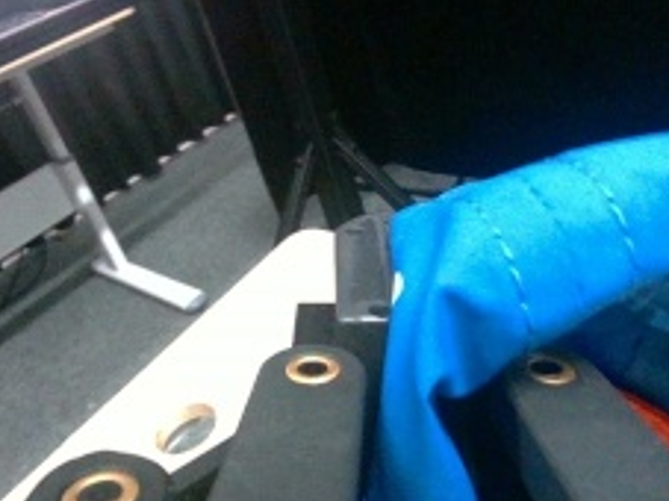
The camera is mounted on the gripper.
blue fabric position in the image - (664, 234)
d(the spot at pixel (240, 139), the spot at pixel (234, 334)) - 2.09 m.
